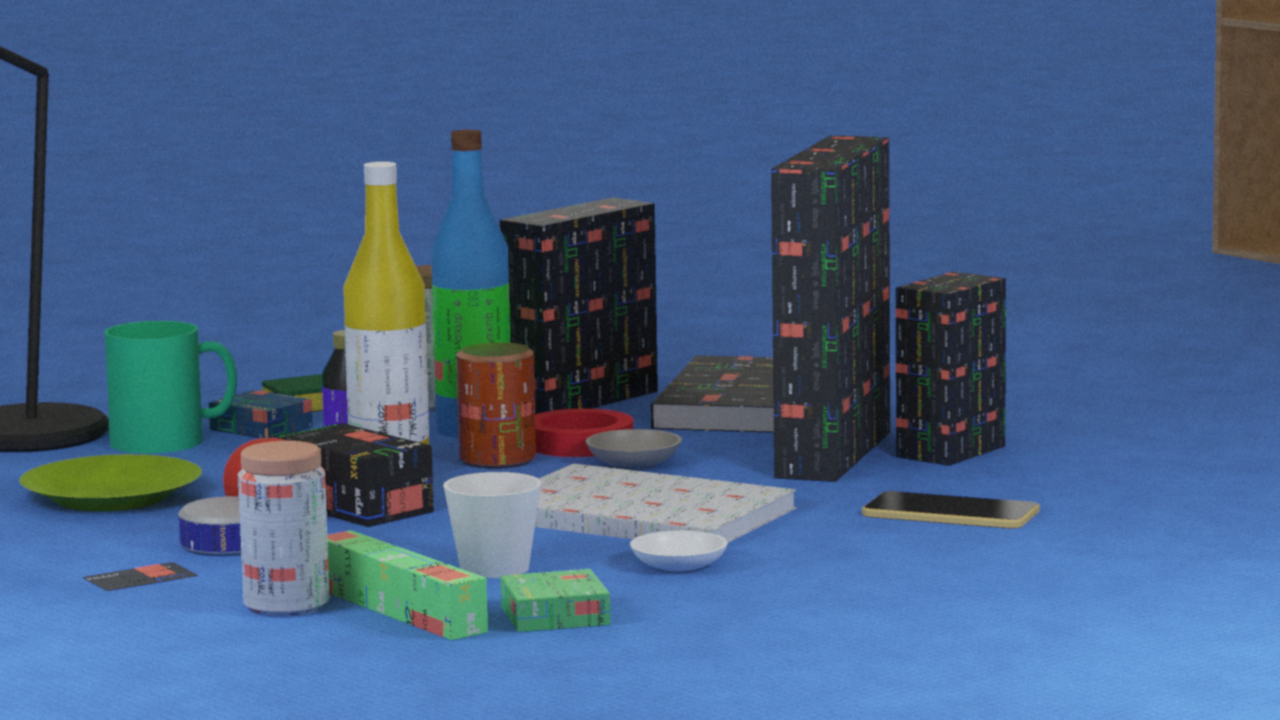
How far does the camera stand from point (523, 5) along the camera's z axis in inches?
287.90

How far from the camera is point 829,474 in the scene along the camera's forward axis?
138.65 inches

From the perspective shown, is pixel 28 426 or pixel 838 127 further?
pixel 838 127

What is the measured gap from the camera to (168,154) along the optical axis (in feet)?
18.20

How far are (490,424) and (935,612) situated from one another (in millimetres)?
647

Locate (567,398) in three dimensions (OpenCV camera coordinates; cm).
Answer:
(-7.4, 3.9, 381.3)

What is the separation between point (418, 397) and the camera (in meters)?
3.53

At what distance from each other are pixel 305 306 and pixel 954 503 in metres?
1.22

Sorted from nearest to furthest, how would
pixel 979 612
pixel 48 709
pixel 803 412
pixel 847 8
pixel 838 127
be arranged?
pixel 48 709
pixel 979 612
pixel 803 412
pixel 838 127
pixel 847 8

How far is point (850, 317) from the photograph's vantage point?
139.42 inches

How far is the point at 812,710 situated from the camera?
283.0 centimetres

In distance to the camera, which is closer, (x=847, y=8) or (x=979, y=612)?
(x=979, y=612)

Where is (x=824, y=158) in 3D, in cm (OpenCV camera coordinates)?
(17.3, -18.9, 352.8)

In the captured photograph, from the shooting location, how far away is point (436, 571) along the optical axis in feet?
10.04

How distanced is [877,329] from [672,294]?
81.2cm

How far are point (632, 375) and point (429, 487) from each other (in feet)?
1.64

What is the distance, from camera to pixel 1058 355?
405.8 cm
